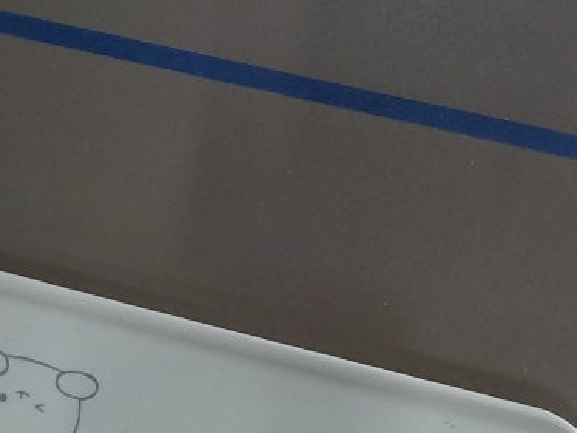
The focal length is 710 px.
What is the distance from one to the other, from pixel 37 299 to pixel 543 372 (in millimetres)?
225

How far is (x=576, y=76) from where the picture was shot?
1.016 ft

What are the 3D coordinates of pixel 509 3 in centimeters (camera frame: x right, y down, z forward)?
(9.6, -9.2, 31.4)

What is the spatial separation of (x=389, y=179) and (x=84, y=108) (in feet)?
0.46

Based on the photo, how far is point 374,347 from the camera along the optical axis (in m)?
0.31

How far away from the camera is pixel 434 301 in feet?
1.01

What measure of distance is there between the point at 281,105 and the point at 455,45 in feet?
0.26

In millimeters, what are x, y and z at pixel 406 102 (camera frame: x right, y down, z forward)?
(52, -50, 315)

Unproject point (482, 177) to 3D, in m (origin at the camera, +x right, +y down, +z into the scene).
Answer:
(0.084, -0.017, 0.310)

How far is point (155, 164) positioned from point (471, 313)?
15.5 cm

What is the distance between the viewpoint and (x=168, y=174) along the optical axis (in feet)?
1.05

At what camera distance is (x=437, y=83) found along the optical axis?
31.5 cm

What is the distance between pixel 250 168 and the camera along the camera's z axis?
1.046 ft

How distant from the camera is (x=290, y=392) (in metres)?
0.31

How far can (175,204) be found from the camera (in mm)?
320

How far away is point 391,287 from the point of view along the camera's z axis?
1.018 feet

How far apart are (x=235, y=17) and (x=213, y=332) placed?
0.14m
